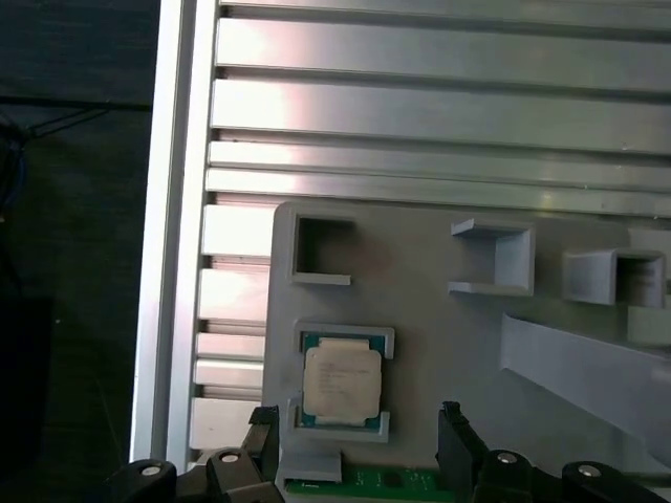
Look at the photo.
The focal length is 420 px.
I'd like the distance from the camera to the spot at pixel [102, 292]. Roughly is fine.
43 in
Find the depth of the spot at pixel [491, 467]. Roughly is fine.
4 in
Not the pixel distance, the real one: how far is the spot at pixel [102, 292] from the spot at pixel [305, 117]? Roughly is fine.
41 in
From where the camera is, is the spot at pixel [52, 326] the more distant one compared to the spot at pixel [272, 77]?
yep
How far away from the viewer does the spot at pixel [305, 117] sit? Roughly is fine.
10 in
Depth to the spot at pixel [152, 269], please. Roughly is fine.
10 in
